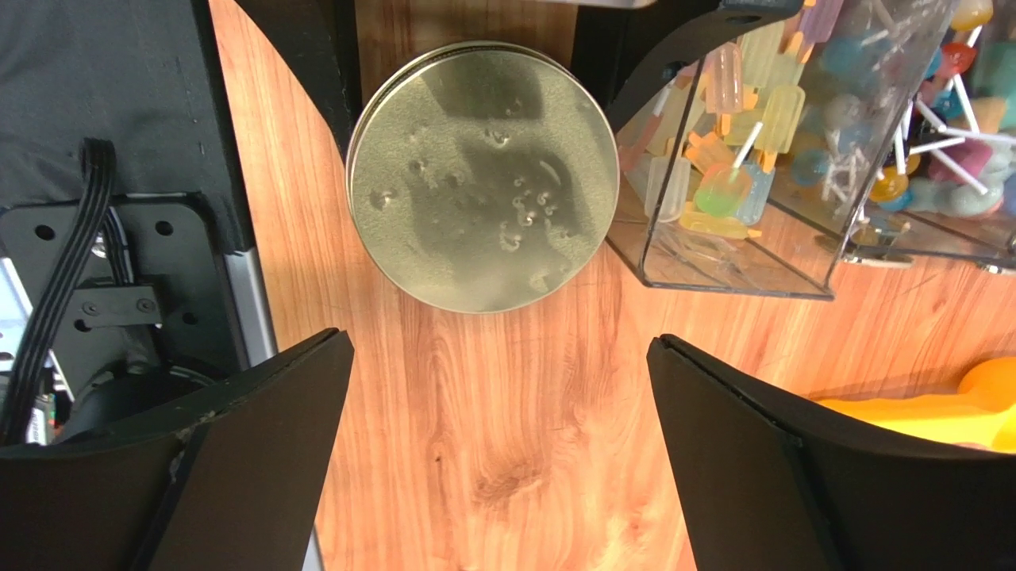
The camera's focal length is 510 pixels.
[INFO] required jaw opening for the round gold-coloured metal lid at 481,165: 8 cm
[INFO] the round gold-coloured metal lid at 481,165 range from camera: 15 cm
